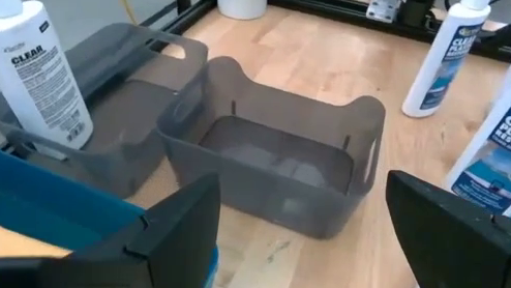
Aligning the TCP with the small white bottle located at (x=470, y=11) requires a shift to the right.
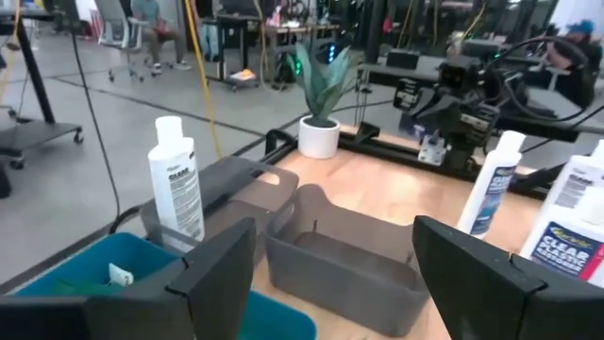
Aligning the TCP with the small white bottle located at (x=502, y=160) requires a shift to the right.
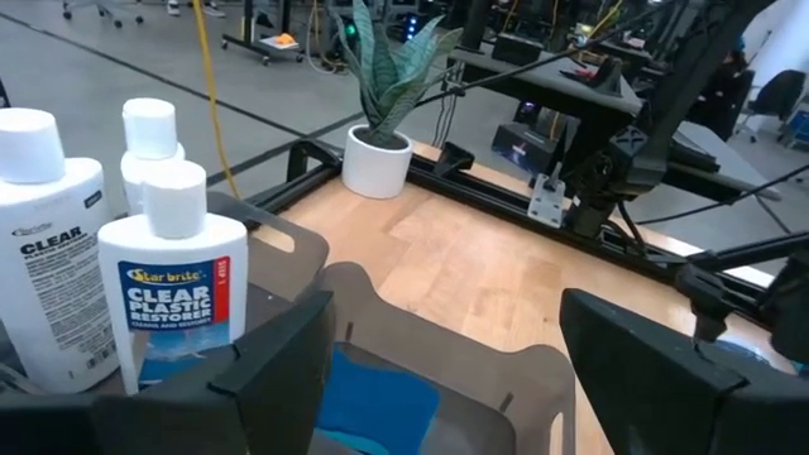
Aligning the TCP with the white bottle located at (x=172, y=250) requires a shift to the left.
